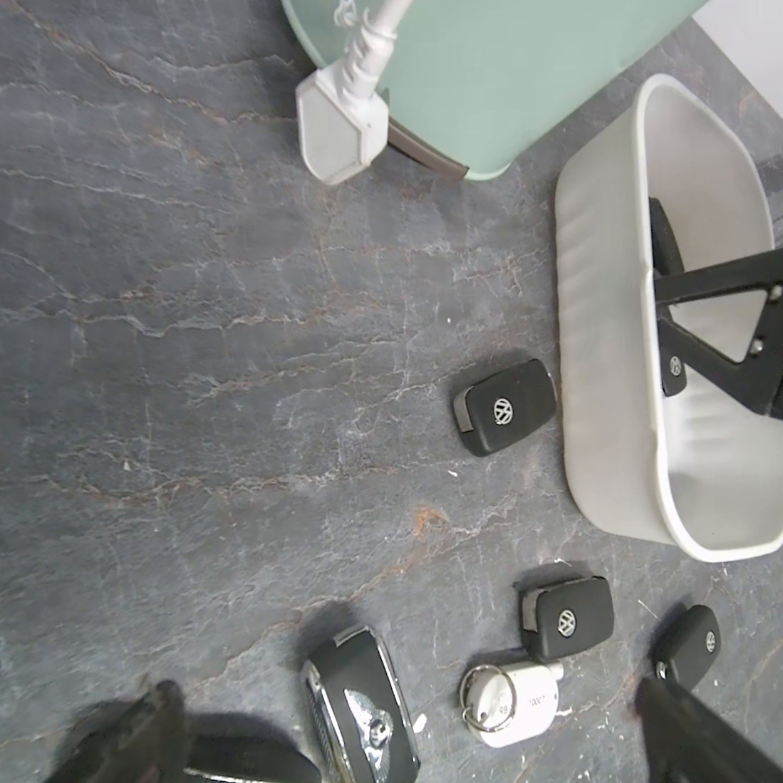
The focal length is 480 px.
To bring the badged key at [504, 412] to the winged-emblem key at [361, 727], should the robot move it toward the left or the right side of the image?
A. right
B. left
B. left

Tell me whether the badged key at [504, 412] needs to go down or up in the image to reach the white tag at [509, 701].
A. up
B. down
B. down

In which horizontal direction in the image should the gripper be moved to increase its clearance from the white tag at [509, 701]?
A. left
B. right
A. left

